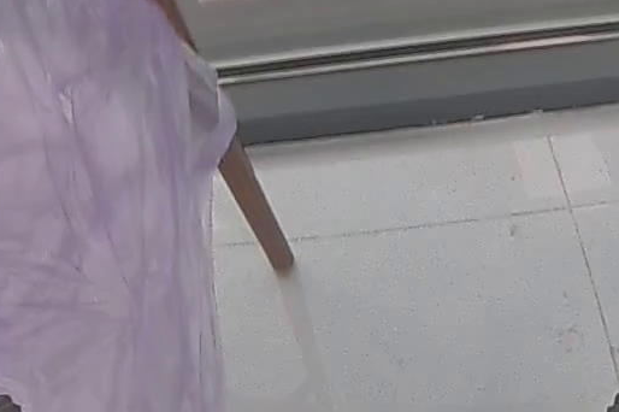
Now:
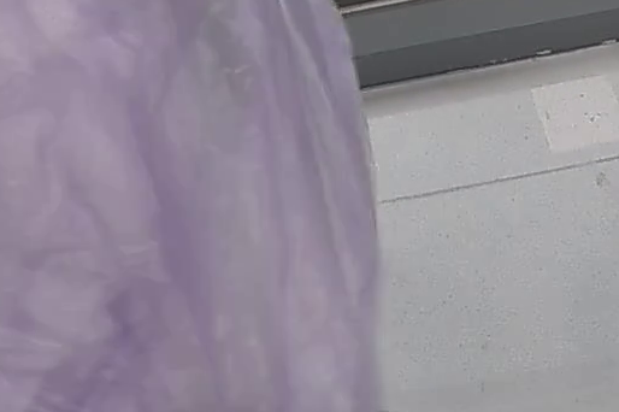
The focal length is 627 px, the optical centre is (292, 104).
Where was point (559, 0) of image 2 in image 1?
[500, 72]
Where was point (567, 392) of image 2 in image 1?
[466, 403]
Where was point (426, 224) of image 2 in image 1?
[365, 255]
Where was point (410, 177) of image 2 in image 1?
[353, 217]
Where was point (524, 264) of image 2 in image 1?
[442, 295]
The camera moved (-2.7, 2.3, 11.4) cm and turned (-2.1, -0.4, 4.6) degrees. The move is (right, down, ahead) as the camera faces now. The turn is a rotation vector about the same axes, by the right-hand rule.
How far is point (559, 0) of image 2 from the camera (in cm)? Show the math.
Match in image 1: (500, 72)
Lens distortion: too large to triangulate
Estimated depth ≈ 62.5 cm
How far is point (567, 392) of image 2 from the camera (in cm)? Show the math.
Match in image 1: (466, 403)
Lens distortion: too large to triangulate
Estimated depth ≈ 44.9 cm
